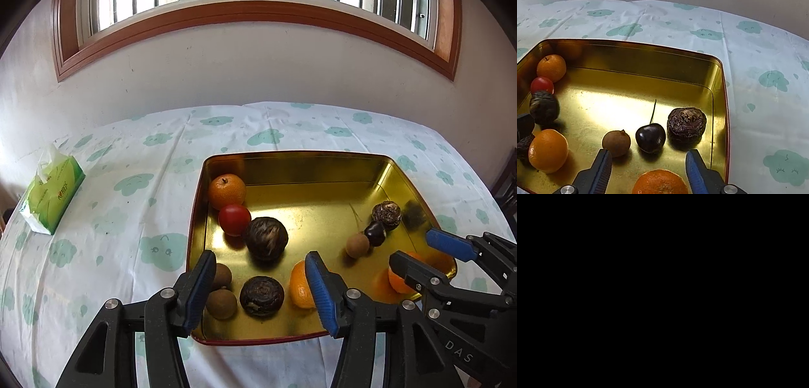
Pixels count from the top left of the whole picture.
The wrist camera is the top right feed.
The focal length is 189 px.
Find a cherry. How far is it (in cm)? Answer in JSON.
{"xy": [650, 137], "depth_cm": 16.2}
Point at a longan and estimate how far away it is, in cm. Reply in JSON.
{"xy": [616, 143], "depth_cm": 15.8}
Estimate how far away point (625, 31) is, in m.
0.319
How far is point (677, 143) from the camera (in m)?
0.180
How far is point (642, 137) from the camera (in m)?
0.164
